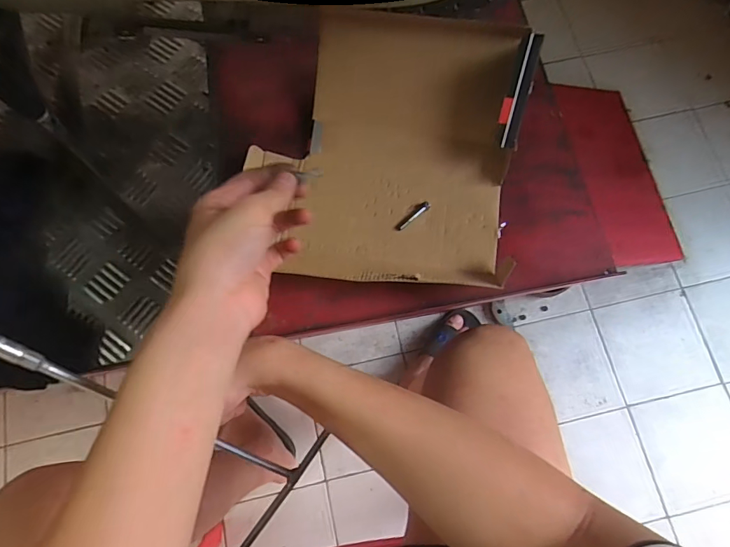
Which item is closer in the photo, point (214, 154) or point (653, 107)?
point (214, 154)

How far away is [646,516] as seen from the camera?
0.78 meters

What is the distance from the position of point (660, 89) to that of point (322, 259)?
1001 millimetres

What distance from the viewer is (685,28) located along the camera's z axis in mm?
984

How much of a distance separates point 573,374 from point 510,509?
0.68m

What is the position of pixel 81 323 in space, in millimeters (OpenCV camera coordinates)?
(-282, 50, 443)

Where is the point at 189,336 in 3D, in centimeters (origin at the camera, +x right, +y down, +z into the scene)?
(-9.9, 3.5, 25.0)

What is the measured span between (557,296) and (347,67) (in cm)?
65.7

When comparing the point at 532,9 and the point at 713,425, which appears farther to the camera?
the point at 532,9

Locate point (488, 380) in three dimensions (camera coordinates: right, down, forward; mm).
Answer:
(102, 88, 367)

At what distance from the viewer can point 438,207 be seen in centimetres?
46.7

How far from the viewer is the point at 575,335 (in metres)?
0.89

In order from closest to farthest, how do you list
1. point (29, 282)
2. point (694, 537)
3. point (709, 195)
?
point (29, 282)
point (694, 537)
point (709, 195)

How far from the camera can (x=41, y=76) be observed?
0.51m

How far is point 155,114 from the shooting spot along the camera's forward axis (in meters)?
0.50

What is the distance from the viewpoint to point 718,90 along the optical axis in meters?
0.96

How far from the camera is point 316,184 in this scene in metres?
0.47

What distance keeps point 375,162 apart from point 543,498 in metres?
0.34

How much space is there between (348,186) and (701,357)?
822mm

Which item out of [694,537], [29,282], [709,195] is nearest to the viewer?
[29,282]

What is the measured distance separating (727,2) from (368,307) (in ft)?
3.77

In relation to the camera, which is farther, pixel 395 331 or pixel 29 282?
pixel 395 331

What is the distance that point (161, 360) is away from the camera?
24.5cm
